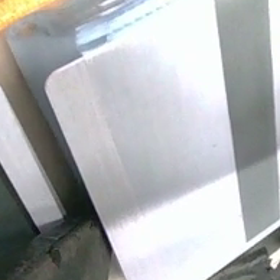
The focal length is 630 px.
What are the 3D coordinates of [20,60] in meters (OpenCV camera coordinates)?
(-0.020, -0.014, 0.114)

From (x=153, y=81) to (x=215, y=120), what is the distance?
0.072 feet

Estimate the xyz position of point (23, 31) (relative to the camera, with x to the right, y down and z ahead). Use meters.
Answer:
(-0.019, -0.019, 0.113)

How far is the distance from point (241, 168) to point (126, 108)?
0.043m

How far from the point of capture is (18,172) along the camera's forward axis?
12.6cm

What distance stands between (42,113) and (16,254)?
2.6 cm

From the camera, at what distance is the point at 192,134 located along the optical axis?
13.6 cm

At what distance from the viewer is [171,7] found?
114 millimetres

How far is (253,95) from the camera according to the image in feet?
0.458

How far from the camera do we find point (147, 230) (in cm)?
14.8

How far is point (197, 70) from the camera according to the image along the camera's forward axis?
0.414ft

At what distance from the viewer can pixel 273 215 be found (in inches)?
6.88

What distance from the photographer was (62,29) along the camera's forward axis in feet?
0.361

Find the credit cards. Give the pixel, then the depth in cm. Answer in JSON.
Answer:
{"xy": [172, 129], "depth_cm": 13.2}
